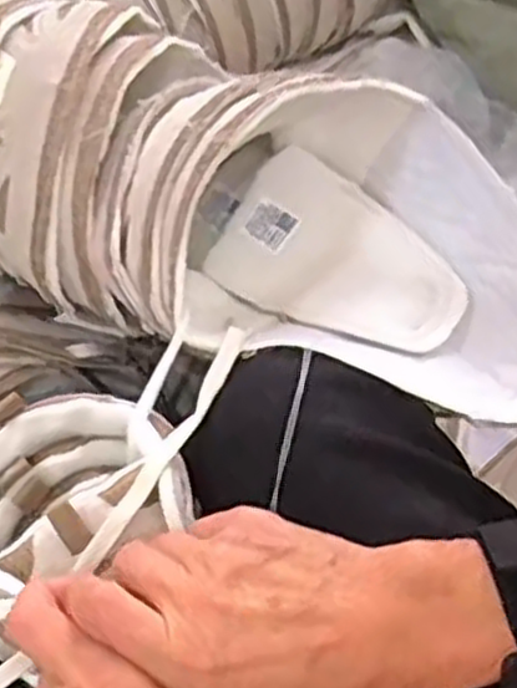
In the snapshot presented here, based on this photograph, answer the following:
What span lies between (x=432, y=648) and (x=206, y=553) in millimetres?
84

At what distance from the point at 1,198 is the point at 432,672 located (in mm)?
320

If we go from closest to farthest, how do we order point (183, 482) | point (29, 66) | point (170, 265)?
point (183, 482)
point (170, 265)
point (29, 66)

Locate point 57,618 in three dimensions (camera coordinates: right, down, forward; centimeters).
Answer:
(-7.0, 9.6, 30.4)

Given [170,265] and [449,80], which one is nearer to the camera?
[170,265]

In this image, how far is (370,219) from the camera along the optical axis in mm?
507

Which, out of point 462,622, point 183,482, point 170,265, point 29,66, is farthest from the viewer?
point 29,66

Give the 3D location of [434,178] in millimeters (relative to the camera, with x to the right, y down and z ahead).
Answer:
(93, -86, 494)

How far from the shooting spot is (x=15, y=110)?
1.530 feet

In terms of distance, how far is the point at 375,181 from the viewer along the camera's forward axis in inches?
19.92

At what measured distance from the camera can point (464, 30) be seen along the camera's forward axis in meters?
0.913

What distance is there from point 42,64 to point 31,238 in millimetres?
87

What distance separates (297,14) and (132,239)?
0.572m

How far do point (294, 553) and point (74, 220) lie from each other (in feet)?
0.760

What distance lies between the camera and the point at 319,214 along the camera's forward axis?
0.507 metres

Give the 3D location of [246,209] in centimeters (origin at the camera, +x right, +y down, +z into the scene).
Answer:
(-0.7, -7.4, 51.4)

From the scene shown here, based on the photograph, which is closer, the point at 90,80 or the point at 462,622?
the point at 462,622

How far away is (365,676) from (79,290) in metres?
0.274

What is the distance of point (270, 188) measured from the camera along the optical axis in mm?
513

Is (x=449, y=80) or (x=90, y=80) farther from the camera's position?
(x=449, y=80)

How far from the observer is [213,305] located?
0.467m

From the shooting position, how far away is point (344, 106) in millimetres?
492

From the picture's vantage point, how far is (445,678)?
29.0cm
